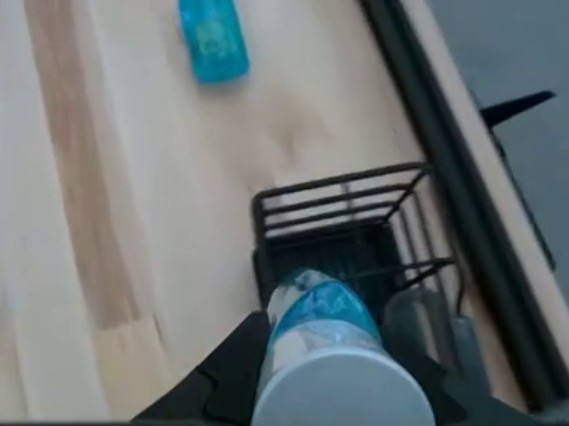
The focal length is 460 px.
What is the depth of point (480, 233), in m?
0.261
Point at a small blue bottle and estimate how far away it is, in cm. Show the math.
Pixel: (210, 21)
Opposite edges: (188, 44), (242, 31)
Span in pixels = √((242 − 188)² + (44 − 31)²) = 56 px
True span ≈ 3.6 cm
Distance = focal length × true span / span in pixels = 460 × 3.6 / 56 = 29.6 cm
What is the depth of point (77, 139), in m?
0.296
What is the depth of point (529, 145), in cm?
118.7
